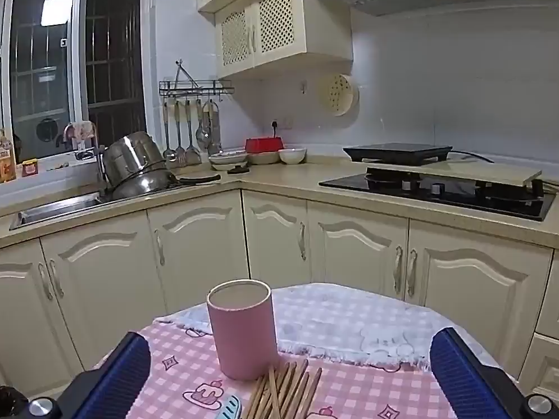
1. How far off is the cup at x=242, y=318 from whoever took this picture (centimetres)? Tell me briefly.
The camera is separated from the cup at x=242, y=318 by 39 cm.
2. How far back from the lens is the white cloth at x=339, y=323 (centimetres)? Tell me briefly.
The distance between the lens and the white cloth at x=339, y=323 is 53 cm.
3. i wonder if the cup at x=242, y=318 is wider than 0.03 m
yes
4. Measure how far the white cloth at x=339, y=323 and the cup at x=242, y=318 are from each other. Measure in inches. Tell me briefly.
As the crow flies, the white cloth at x=339, y=323 to the cup at x=242, y=318 is 8 in.
